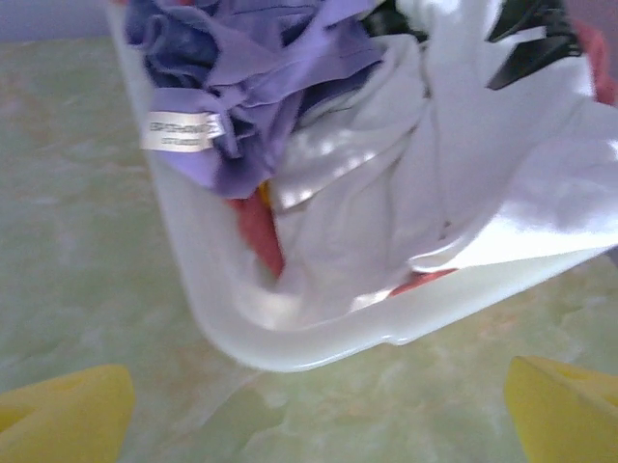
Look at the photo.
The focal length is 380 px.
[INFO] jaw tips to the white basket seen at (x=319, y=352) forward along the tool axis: 3 cm
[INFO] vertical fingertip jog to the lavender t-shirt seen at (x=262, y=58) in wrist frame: Up by 7 cm
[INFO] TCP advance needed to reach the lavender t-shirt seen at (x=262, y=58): 15 cm
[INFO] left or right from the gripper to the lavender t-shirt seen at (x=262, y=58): Left
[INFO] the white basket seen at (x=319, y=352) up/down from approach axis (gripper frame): Down by 2 cm
